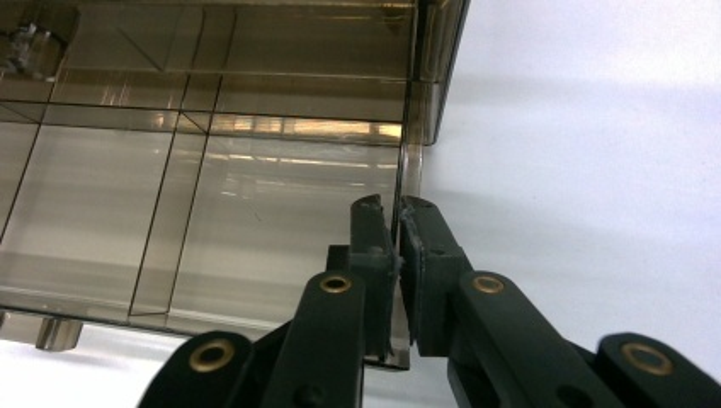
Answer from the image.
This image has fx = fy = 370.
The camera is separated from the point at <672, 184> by 12 centimetres.
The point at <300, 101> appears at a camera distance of 13 centimetres.
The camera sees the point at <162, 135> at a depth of 14 centimetres.
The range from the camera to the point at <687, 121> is 12 centimetres.
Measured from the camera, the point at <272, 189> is 13 centimetres away.
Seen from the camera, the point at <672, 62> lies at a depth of 13 centimetres.
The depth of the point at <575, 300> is 11 centimetres.
